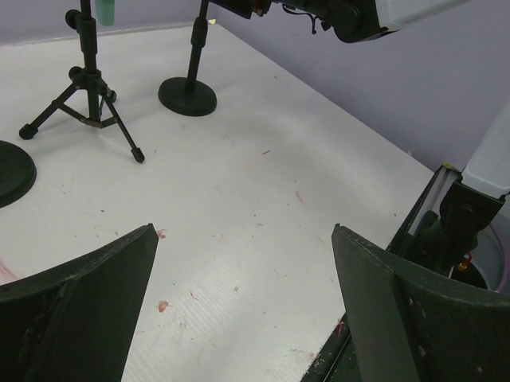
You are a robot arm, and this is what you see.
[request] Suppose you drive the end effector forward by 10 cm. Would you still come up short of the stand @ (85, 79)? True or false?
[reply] true
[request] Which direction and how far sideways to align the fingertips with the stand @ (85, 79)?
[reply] It's 21.6 cm to the left.
